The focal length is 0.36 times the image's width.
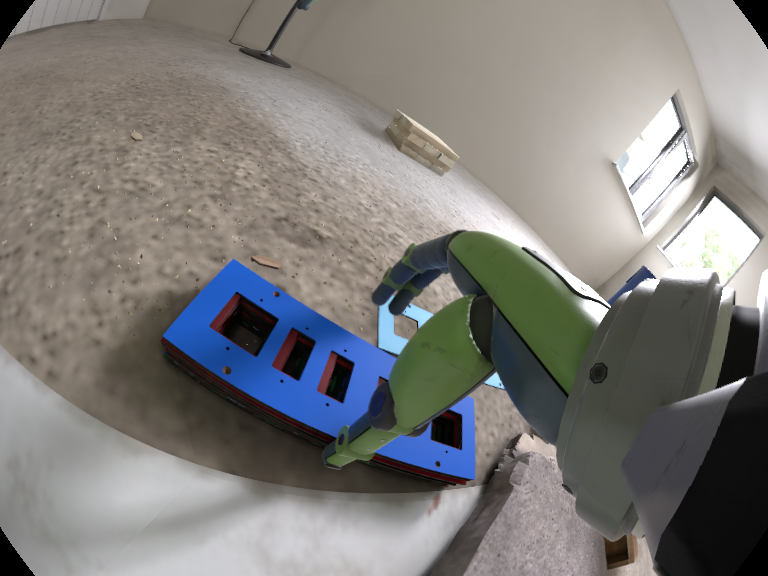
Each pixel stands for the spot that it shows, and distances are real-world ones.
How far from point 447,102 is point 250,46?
1440 mm

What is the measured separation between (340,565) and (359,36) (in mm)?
2117

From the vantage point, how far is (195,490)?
98mm

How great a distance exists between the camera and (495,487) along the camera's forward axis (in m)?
0.200

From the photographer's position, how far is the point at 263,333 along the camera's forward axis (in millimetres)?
190

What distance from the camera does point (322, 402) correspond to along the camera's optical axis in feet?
0.512

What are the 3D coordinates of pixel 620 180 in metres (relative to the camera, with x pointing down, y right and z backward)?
(-1.073, 2.360, -1.843)

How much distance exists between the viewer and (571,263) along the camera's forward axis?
103.78 inches

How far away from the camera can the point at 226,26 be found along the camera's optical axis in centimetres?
101.2

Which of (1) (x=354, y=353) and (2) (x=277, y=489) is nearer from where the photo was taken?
(2) (x=277, y=489)

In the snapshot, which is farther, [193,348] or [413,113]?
[413,113]

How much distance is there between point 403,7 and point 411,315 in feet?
6.446

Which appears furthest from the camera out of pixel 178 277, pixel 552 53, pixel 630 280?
pixel 552 53

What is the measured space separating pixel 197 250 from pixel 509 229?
53.74 inches

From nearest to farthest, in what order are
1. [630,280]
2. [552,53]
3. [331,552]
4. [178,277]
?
[331,552] → [178,277] → [630,280] → [552,53]

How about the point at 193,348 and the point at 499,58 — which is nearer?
the point at 193,348

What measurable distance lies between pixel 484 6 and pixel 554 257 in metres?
2.145

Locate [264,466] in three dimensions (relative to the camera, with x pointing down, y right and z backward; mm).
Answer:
(113, -75, -135)

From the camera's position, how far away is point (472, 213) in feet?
3.030

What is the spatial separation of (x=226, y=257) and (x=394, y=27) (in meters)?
1.914

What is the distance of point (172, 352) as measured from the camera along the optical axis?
0.426ft

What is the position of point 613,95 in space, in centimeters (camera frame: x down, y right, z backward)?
(-163.1, 194.4, -129.6)

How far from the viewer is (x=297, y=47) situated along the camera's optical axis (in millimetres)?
1236
